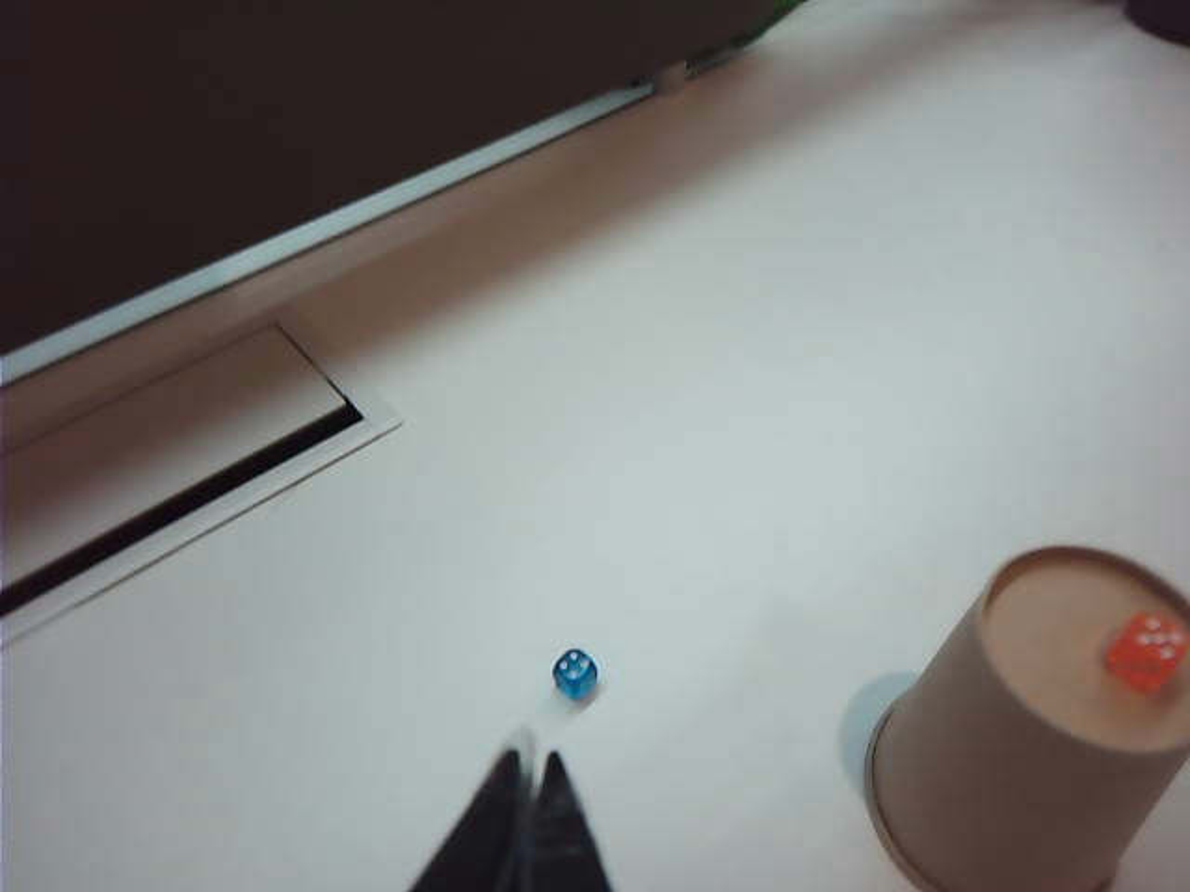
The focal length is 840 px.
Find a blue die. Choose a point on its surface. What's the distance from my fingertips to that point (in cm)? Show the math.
Where the fingertips would meet: pixel (528, 786), depth ≈ 9.5 cm
Blue die: pixel (577, 673), depth ≈ 28.4 cm
Forward = object depth - fingertip depth = 28.4 - 9.5 = 18.9 cm
Right of the fingertips ≈ -0.2 cm
Down from the fingertips ≈ 3.8 cm
Straight-line distance = √(forward² + right² + down²) = √(18.9² + (-0.2)² + 3.8²) = 19.3 cm
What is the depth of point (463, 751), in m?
0.28
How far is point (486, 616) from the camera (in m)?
0.31
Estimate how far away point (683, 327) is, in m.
0.42
